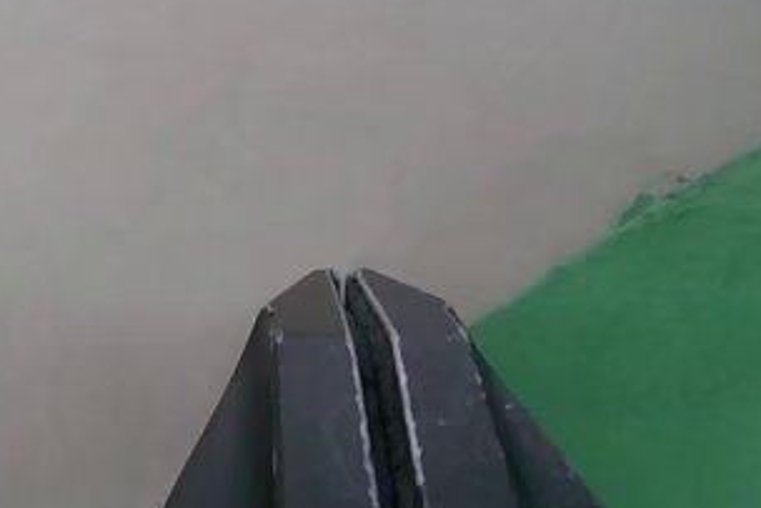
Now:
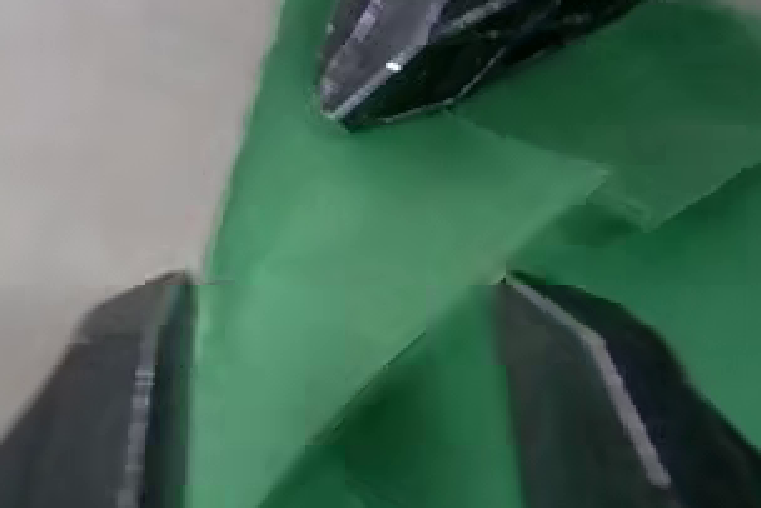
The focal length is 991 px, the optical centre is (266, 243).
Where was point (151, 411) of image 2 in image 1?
on the gripper
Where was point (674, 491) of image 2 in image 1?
on the gripper
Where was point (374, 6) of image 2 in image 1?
moved
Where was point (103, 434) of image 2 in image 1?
on the gripper
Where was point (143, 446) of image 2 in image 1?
on the gripper
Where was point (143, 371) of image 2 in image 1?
on the gripper
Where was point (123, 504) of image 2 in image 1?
on the gripper
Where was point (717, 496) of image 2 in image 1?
on the gripper
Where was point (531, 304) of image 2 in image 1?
on the gripper
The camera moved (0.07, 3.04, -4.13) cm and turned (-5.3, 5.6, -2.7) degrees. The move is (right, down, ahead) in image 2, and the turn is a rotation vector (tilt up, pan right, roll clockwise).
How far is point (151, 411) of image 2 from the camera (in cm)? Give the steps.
Match in image 1: it moves with the camera, so can't triangulate
Depth ~ 7.2 cm
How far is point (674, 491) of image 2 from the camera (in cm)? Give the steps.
Match in image 1: it moves with the camera, so can't triangulate
Depth ~ 6.5 cm
